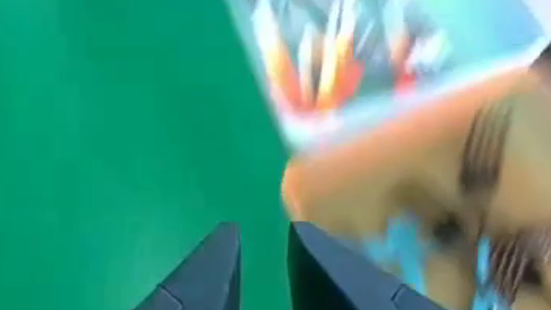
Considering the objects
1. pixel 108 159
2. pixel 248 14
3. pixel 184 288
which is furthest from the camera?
pixel 248 14

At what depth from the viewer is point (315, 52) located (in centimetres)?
40.4

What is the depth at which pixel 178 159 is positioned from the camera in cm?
37.8

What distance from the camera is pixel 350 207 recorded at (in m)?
0.358

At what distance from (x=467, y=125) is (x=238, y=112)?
16.6 centimetres

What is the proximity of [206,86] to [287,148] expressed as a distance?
8.3 cm

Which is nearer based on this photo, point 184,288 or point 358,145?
point 184,288

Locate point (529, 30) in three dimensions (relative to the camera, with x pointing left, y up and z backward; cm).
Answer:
(-17.2, 8.5, -36.4)

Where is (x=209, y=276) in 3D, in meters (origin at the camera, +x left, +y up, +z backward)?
(0.010, -0.019, -0.077)

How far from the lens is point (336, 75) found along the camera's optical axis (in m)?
0.395

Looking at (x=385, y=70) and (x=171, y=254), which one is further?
(x=385, y=70)

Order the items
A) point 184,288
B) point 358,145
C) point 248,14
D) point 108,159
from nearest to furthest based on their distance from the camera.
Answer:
point 184,288 < point 358,145 < point 108,159 < point 248,14

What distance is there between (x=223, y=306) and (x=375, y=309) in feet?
0.068

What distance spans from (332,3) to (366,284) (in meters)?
0.373

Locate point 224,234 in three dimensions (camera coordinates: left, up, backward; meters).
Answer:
(0.010, -0.015, -0.096)

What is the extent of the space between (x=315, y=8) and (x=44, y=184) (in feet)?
0.841

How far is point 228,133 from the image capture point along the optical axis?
385 millimetres

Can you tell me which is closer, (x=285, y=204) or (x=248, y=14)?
(x=285, y=204)

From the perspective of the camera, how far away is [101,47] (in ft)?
1.367

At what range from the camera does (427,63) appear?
1.299 feet

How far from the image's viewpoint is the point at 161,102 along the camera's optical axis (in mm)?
396

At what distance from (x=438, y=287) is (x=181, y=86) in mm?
237

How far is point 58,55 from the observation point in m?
0.415
